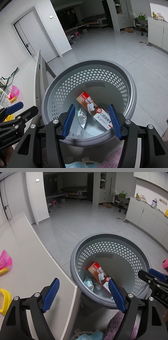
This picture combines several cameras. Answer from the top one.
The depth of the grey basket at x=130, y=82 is 6.1 inches.
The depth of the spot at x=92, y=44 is 86.3 inches.
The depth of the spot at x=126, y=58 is 51.1 inches.
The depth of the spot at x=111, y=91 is 11.8 inches.
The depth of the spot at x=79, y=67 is 11.5 inches.
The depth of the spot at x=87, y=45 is 88.7 inches.
